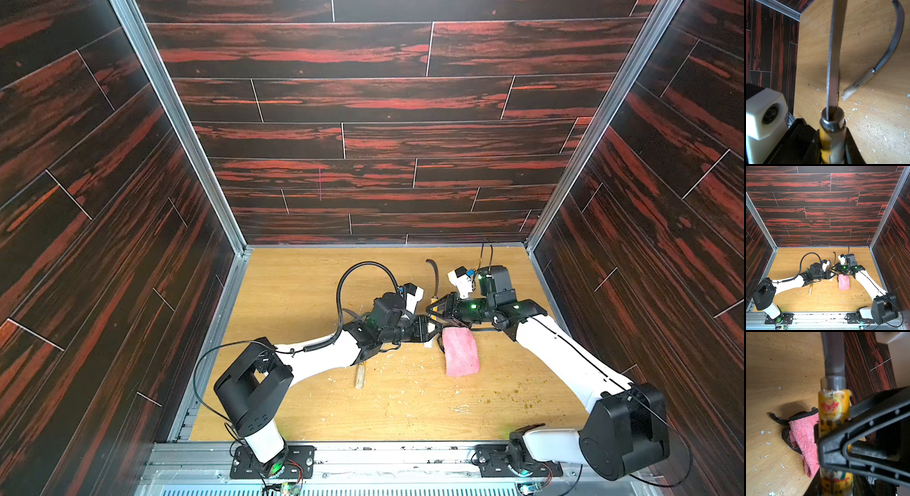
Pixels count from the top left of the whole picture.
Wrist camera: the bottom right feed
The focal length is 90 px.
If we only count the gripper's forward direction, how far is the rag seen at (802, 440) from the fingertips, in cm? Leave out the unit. 9.3
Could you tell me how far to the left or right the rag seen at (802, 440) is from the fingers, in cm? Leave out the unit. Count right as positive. -7.6
